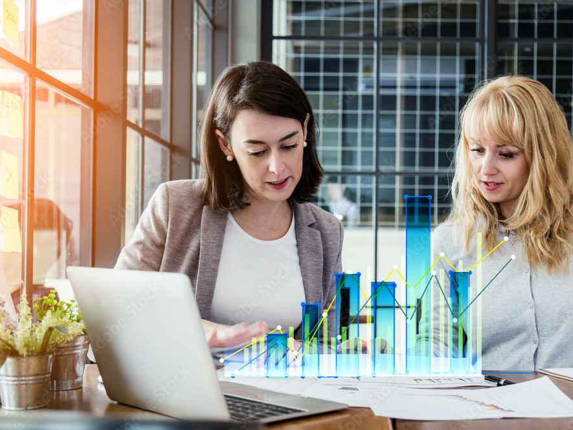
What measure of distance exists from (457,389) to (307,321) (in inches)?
18.3

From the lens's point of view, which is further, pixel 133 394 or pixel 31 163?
pixel 31 163

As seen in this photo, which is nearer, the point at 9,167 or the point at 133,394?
the point at 133,394

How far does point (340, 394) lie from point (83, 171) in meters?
1.35

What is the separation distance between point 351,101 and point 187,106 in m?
1.47

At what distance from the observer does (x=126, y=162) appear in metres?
2.10

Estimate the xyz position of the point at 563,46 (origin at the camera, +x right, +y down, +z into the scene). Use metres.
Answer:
(2.09, -1.27, 3.93)

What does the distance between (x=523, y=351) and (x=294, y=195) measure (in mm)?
846

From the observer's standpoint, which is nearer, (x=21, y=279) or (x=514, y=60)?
(x=21, y=279)

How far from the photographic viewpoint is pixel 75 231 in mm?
1856

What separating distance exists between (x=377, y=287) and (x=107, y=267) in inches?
49.9

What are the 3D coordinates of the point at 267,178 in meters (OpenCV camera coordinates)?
(-0.05, -0.10, 1.49)

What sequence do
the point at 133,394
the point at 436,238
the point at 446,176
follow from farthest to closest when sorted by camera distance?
the point at 446,176 → the point at 436,238 → the point at 133,394

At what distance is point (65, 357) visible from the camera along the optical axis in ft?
3.35

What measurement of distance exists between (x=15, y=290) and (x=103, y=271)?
65cm

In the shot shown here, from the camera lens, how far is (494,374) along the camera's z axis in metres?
1.19

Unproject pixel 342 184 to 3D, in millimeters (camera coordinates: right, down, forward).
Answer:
(431, -238, 4007)

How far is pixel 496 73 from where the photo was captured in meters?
3.75

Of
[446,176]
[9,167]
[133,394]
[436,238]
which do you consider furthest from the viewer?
[446,176]

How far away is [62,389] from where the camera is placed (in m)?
1.03

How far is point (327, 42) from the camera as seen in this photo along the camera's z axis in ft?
13.1

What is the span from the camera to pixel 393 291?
115 centimetres

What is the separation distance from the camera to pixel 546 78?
407 cm
